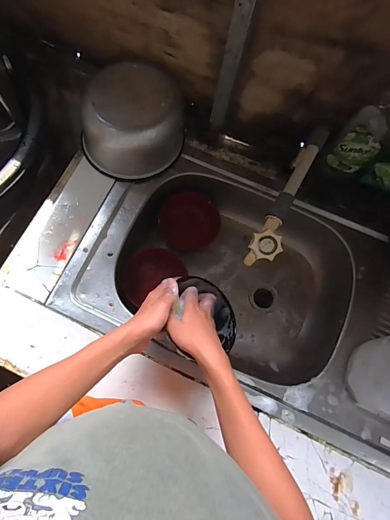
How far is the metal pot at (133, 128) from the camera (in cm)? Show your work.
Edges: (131, 61), (131, 180)
Real span: about 25.0 cm
Span in the image = 180 - 61 = 119 px
Focal length: about 320 px
Depth = focal length * real span / span in the image = 320 * 25.0 / 119 = 67.2 cm
